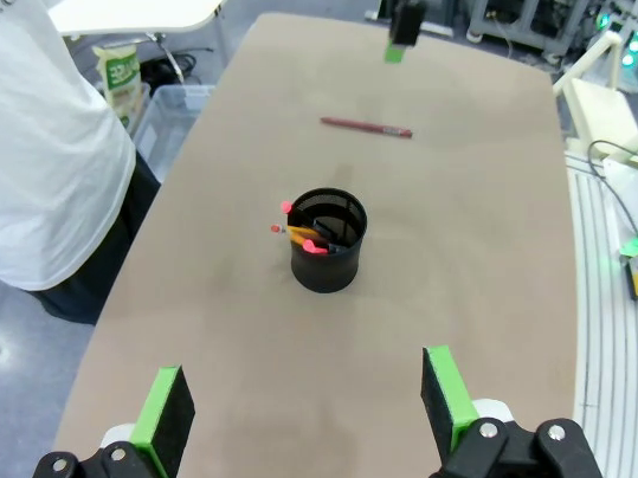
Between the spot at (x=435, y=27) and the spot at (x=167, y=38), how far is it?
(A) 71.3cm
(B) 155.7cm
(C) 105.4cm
B
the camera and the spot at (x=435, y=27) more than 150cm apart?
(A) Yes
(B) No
A
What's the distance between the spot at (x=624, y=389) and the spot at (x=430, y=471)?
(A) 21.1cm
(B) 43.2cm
B
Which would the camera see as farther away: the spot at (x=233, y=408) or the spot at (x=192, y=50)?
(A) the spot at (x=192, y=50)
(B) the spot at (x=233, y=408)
A
